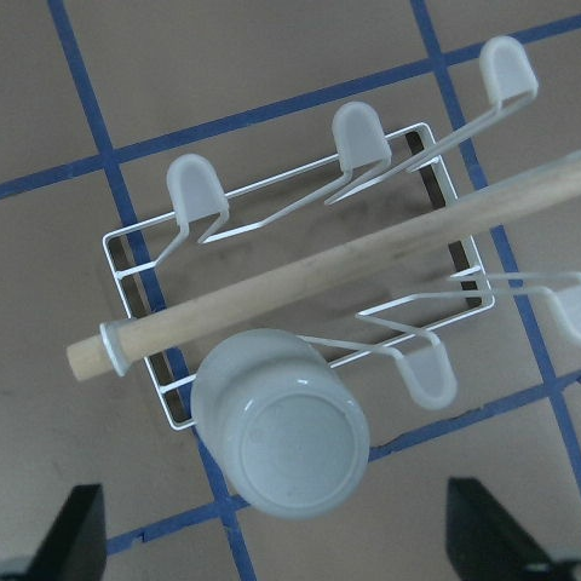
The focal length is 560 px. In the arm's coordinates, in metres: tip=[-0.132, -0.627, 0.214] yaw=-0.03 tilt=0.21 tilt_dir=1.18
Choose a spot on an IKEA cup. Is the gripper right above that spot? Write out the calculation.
IKEA cup: at (282, 423)
Where the gripper would land: (253, 462)
Gap right in the picture ~ 0.011 m
Gap up in the picture ~ 0.014 m
Picture right, in the arm's axes = (cos(yaw), sin(yaw)) = (cos(-0.03), sin(-0.03)) = (1.000, -0.030)
Picture up, in the arm's axes = (-sin(yaw), cos(yaw)) = (0.030, 1.000)
Move = gap right * picture right + gap up * picture up = 0.011 * (1.000, -0.030) + 0.014 * (0.030, 1.000) = (0.011, 0.014) m
Target = tip + move = (-0.132, -0.627) + (0.011, 0.014) = (-0.121, -0.613) m
Distance to move = sqrt(0.011**2 + 0.014**2) = 0.018 m
Lined up (within 0.02 m)? 0.018 < 0.02, so yes
